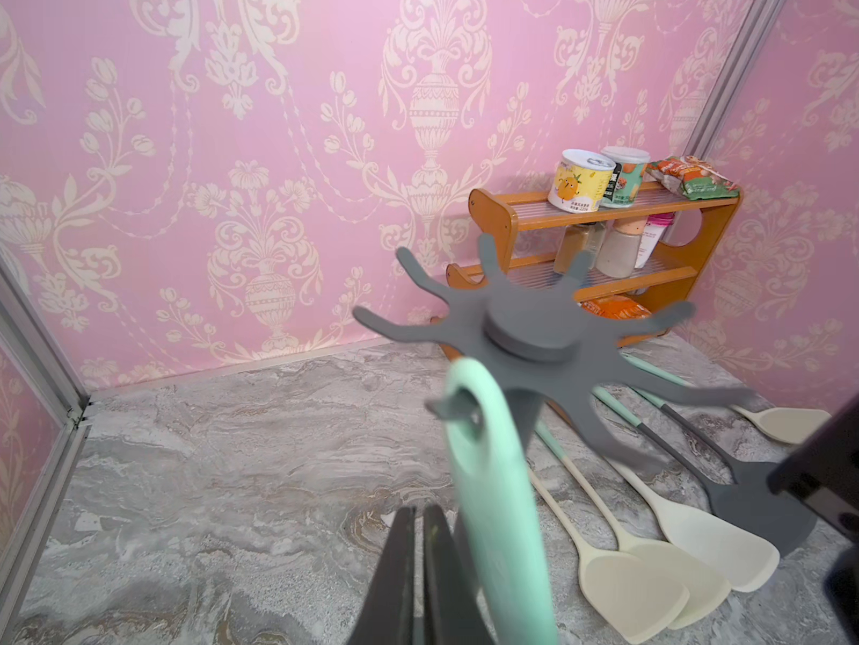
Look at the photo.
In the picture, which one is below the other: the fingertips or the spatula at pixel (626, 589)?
the spatula at pixel (626, 589)
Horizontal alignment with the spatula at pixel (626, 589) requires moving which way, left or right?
right
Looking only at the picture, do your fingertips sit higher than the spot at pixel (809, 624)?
yes
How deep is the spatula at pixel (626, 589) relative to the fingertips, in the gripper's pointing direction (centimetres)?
15.8
